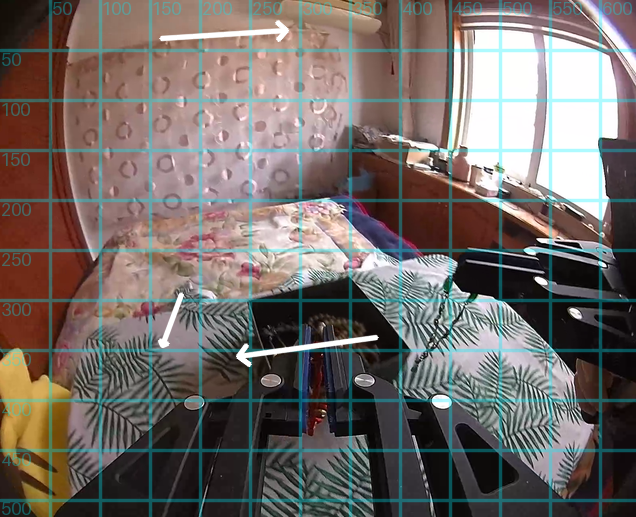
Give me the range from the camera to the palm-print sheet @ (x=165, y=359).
That's 23.7 centimeters.
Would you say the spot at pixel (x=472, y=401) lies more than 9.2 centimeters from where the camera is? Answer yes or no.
Yes.
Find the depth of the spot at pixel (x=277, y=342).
About 26.5 centimeters from the camera.
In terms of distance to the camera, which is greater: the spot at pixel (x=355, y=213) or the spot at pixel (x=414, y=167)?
The spot at pixel (x=414, y=167) is further.
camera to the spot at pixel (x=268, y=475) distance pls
Depth: 14.7 centimeters.
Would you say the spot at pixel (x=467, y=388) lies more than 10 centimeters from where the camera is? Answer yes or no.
Yes.
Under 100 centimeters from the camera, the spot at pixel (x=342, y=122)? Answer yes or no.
No.
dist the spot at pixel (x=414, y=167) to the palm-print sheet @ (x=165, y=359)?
Estimated: 174.3 centimeters.
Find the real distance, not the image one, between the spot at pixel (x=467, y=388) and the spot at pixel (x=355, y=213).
Best guess: 119.8 centimeters.
